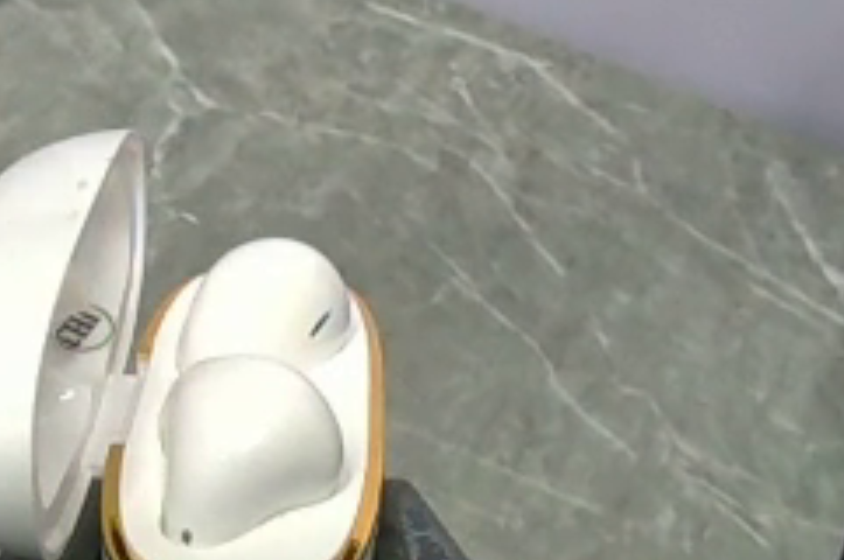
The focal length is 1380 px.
Where the earbud at (250, 428) currently is, that's where the charging case at (29, 393) should go; what's the move in the camera's left/right, up/down and forward/back directions? Answer in cm. Count right and down and forward as positive. (1.6, 0.3, 0.3)
With fingers that open to 3 cm, is the earbud too wide for the gripper to close around it? no
